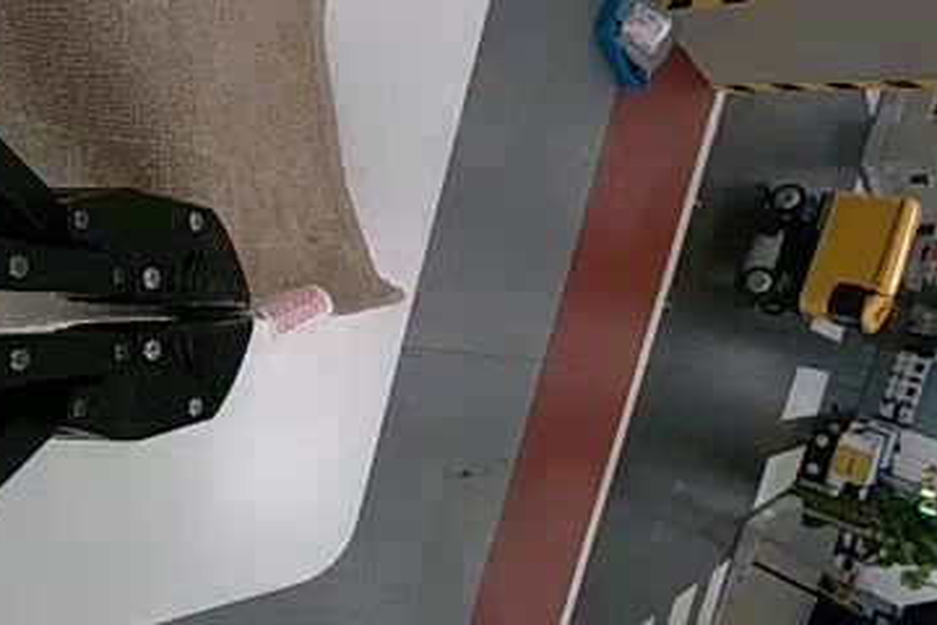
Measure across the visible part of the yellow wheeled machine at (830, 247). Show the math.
True span ≈ 74.3 cm
Edge pixels: (816, 319), (841, 194)
Apparent span = √((841 - 816)² + (319 - 194)²) = 127 px
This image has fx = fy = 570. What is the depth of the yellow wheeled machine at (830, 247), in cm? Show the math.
Distance from the camera = focal length · true span / apparent span = 570 · 74.3 / 127 = 333.5 cm
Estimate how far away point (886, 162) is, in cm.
522.7
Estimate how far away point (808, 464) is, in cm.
699.8
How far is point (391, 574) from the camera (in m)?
1.73
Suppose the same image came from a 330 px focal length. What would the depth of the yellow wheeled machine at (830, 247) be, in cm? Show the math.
Distance from the camera = focal length · true span / apparent span = 330 · 74.3 / 127 = 193.1 cm
